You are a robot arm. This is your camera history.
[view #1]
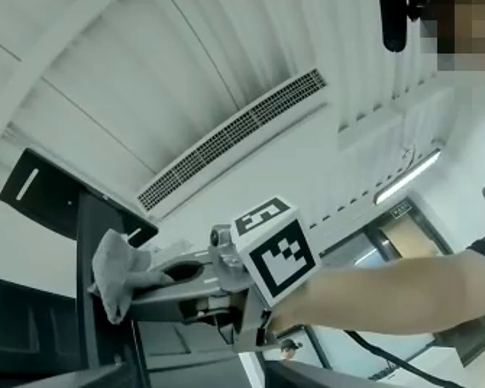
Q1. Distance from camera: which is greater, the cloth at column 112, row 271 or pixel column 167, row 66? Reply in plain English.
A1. For the cloth at column 112, row 271 versus pixel column 167, row 66, the deeper object is pixel column 167, row 66.

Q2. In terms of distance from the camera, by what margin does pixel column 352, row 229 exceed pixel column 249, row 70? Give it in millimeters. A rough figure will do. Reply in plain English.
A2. How much farther pixel column 352, row 229 is than pixel column 249, row 70 from the camera: 2174 mm.

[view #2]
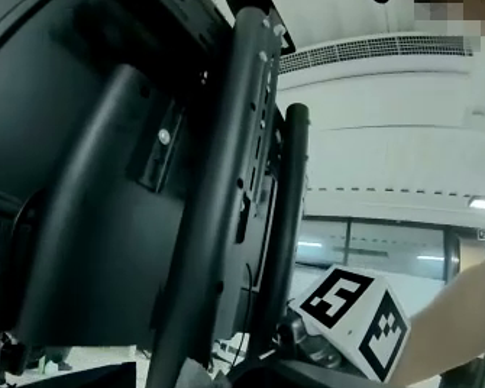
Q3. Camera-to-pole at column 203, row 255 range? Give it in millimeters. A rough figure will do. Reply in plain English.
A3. The range from the camera to the pole at column 203, row 255 is 162 mm.

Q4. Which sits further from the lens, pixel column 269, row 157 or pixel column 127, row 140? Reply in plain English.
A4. Comparing how far pixel column 127, row 140 and pixel column 269, row 157 are from the camera, the farther is pixel column 269, row 157.

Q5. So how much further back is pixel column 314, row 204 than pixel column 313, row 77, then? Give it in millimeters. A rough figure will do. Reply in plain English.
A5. From the viewpoint, pixel column 314, row 204 is farther than pixel column 313, row 77 by approximately 2359 mm.

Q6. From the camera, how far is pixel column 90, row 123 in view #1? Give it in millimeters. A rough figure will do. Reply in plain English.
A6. Relative to the camera, pixel column 90, row 123 in view #1 sits at a depth of 1137 mm.

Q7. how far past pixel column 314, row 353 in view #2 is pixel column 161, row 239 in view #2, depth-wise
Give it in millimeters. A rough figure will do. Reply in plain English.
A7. The distance from the camera to pixel column 161, row 239 in view #2 exceeds that to pixel column 314, row 353 in view #2 by 113 mm.

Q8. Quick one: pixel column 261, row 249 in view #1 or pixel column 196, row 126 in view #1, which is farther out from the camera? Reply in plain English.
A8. Between pixel column 196, row 126 in view #1 and pixel column 261, row 249 in view #1, the greater distance from the camera belongs to pixel column 196, row 126 in view #1.

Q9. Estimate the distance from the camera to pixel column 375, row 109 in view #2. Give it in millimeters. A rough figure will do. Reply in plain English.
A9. From the look of it, pixel column 375, row 109 in view #2 is 1698 mm from the camera.

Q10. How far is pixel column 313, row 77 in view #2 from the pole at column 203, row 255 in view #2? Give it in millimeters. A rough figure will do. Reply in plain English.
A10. A string stretched from pixel column 313, row 77 in view #2 to the pole at column 203, row 255 in view #2 would measure 1800 mm.

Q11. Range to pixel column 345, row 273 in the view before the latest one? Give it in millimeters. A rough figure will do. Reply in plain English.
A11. Measured from the camera, pixel column 345, row 273 in the view before the latest one is 217 mm away.

